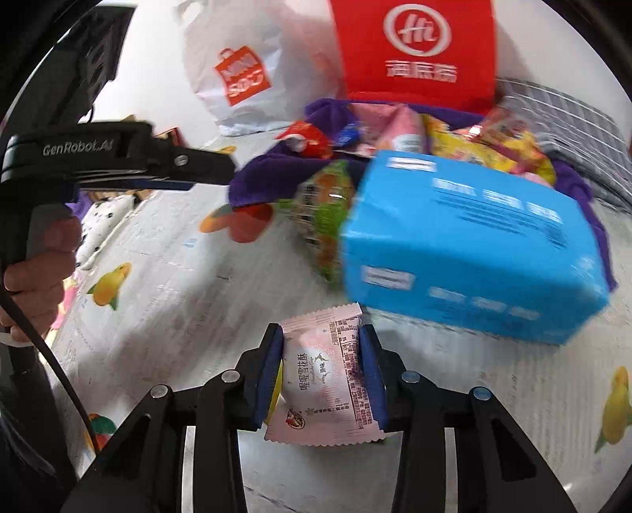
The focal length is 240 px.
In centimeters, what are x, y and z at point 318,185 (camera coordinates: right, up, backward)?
(-0.1, 4.8, -13.4)

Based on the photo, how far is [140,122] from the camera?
0.060 meters

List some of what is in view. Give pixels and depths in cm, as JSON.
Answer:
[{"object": "tissue pack", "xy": [470, 245], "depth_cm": 8.7}, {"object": "pink snack packet", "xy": [324, 375], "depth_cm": 9.8}]

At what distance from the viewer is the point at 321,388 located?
9.4 cm

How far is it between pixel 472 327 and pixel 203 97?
1.669 feet

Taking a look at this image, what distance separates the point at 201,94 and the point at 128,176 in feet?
1.314

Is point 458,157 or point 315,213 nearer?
point 315,213

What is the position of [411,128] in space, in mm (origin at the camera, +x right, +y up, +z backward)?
(73, 113, -162)

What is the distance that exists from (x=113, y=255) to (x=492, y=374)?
399 mm

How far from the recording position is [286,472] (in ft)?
0.289

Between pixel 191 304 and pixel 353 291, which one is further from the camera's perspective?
pixel 191 304

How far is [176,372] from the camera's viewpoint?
13.0 cm

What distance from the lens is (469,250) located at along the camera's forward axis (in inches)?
3.40

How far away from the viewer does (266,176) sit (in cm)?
20.6

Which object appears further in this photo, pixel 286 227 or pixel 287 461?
pixel 286 227

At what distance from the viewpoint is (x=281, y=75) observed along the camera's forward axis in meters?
0.269

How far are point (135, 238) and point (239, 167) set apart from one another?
16.6 cm

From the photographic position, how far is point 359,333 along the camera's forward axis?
0.365 feet
